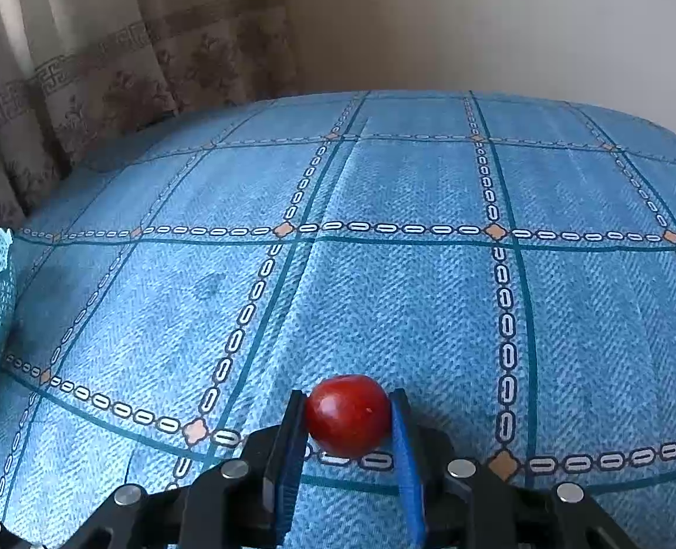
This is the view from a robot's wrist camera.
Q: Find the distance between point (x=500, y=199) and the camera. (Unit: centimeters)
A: Roughly 21.2 cm from the viewpoint.
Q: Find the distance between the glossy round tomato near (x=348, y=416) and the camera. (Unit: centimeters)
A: Roughly 10.7 cm from the viewpoint.
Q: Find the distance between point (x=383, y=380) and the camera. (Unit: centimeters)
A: Roughly 14.4 cm from the viewpoint.
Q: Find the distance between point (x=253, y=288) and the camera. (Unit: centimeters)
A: Roughly 19.3 cm from the viewpoint.
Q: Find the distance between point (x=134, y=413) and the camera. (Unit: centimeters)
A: Roughly 14.8 cm from the viewpoint.
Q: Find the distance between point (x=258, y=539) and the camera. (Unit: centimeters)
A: Roughly 6.2 cm from the viewpoint.
